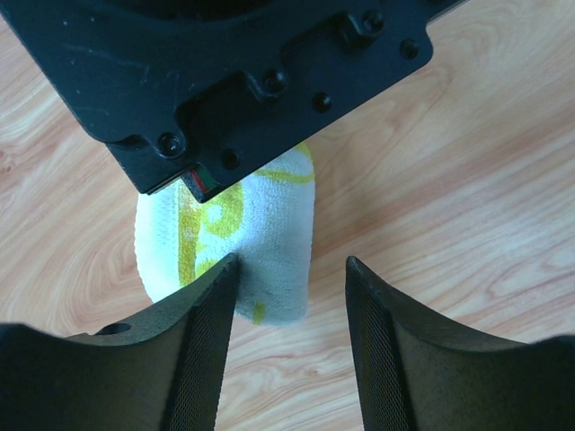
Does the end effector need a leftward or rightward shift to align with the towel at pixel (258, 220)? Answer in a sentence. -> The answer is left.
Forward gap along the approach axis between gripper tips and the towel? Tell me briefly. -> 0.8 cm in the pointing direction.
